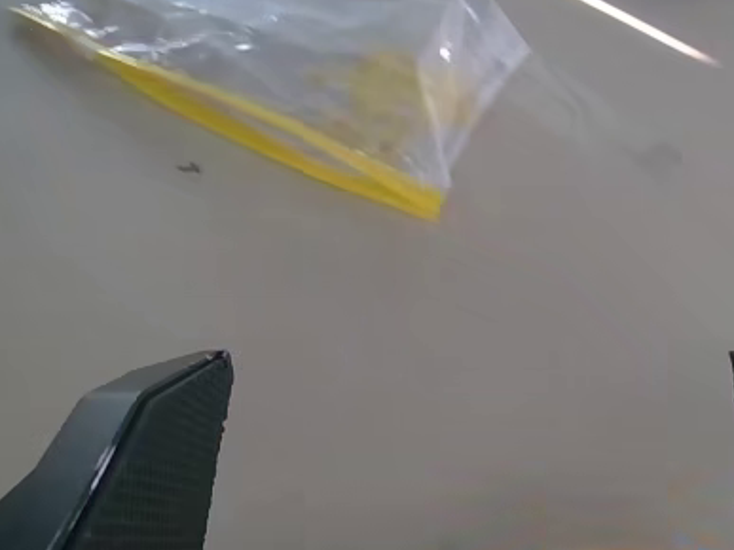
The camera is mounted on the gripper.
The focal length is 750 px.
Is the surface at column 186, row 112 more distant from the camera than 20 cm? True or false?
true

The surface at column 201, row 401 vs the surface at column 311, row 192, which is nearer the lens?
the surface at column 201, row 401

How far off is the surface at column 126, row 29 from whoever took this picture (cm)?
about 35.4 cm

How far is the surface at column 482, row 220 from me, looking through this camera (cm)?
about 31.4 cm

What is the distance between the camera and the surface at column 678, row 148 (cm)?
about 39.9 cm

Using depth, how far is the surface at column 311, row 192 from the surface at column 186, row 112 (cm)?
about 6.7 cm

